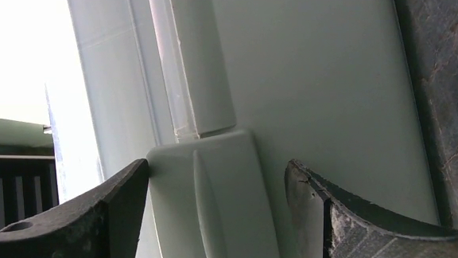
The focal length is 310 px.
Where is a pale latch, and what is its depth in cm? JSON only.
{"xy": [215, 224], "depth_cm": 14.4}
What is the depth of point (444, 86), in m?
0.123
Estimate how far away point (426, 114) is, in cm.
14.7
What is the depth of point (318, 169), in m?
0.153
